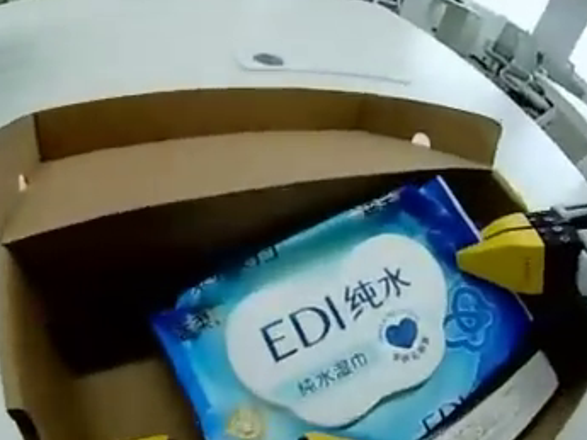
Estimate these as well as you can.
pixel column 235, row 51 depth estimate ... 45.2 centimetres
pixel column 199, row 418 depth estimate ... 12.9 centimetres
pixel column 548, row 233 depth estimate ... 14.5 centimetres
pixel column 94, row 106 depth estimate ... 22.4 centimetres
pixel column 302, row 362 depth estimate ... 13.9 centimetres
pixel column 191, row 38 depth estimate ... 46.1 centimetres
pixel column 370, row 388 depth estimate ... 13.5 centimetres
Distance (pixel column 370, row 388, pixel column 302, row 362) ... 3.1 centimetres
